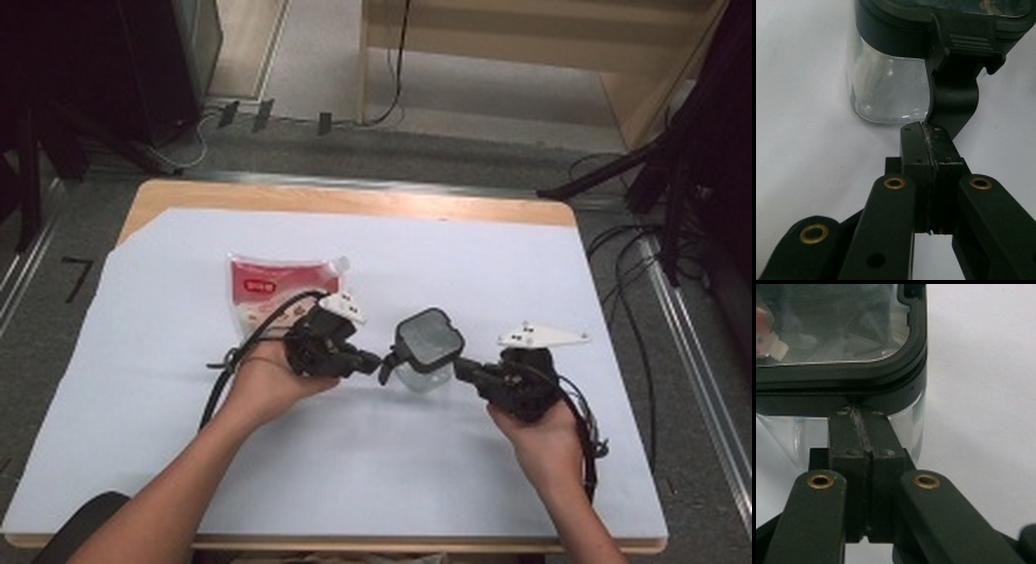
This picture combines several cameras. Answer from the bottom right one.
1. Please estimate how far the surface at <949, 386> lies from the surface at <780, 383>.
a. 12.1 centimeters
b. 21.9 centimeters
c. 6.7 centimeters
a.
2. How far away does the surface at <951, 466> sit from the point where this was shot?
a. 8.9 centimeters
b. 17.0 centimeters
b.
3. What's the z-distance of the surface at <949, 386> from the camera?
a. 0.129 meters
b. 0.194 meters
b.
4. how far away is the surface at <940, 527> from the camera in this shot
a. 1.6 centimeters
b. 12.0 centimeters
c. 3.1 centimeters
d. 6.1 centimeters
d.
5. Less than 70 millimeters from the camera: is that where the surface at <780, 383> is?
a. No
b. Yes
a.
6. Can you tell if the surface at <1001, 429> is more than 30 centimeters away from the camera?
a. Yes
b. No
b.
